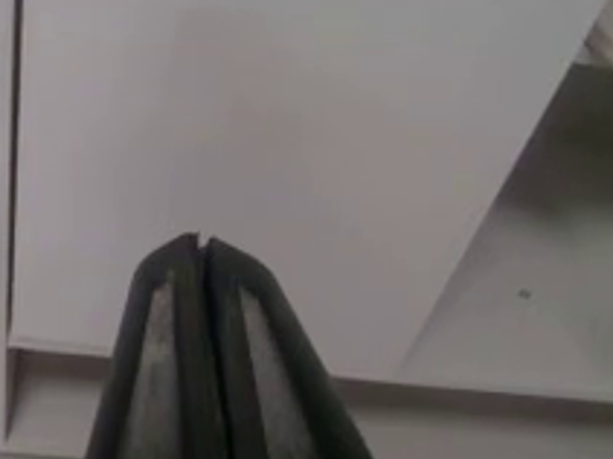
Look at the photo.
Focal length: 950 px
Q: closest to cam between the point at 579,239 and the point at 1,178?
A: The point at 1,178.
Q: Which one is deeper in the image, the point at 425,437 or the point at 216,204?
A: The point at 425,437.
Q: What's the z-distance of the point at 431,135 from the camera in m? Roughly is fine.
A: 0.45 metres.
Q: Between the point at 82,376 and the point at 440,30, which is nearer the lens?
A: The point at 440,30.
